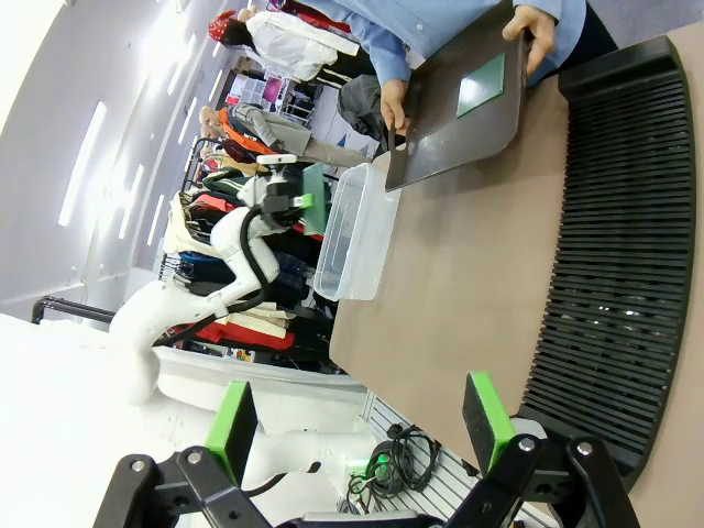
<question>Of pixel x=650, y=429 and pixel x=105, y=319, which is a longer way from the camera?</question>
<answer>Probably pixel x=105, y=319.</answer>
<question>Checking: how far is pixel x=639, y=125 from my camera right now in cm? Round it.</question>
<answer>Somewhere near 34 cm.</answer>
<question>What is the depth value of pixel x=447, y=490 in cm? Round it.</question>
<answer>Looks like 72 cm.</answer>
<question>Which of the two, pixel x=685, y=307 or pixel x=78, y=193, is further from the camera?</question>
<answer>The farther one is pixel x=78, y=193.</answer>
